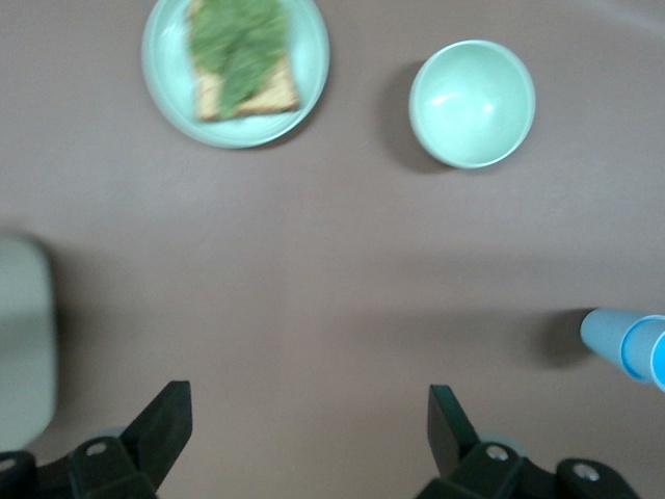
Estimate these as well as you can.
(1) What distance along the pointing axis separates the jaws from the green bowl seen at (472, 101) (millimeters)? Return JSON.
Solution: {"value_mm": 333}
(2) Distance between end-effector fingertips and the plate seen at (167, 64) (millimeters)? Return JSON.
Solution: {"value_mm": 442}
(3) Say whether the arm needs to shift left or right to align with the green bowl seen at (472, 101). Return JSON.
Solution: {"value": "right"}
